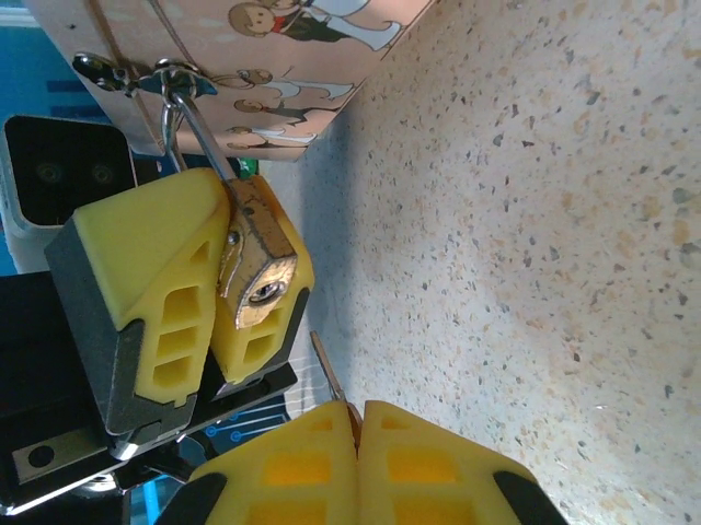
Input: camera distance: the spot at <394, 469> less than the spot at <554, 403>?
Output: Yes
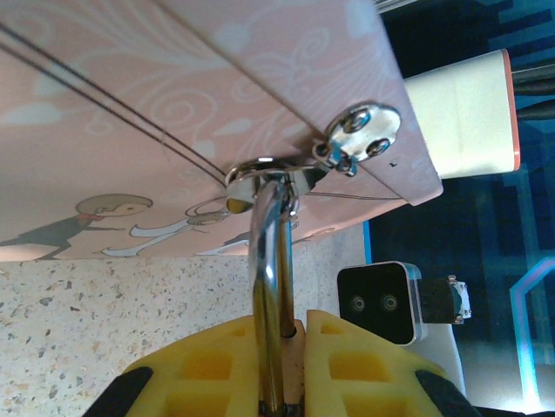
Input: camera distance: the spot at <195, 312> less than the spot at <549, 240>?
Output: Yes
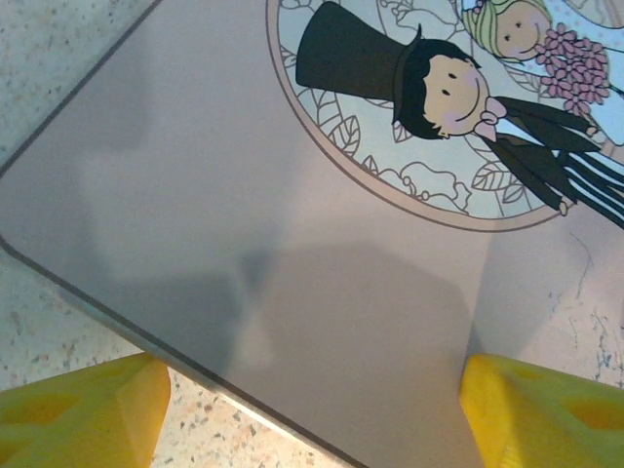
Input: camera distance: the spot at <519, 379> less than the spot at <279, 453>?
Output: Yes
